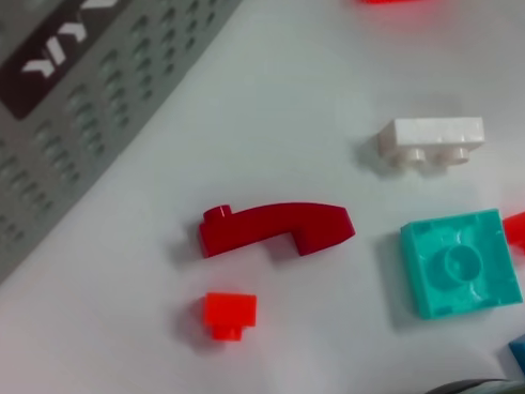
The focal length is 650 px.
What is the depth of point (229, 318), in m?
0.198
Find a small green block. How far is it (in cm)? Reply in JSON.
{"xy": [457, 256], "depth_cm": 21.4}
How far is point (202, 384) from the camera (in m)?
0.203
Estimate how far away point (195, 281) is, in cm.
21.0
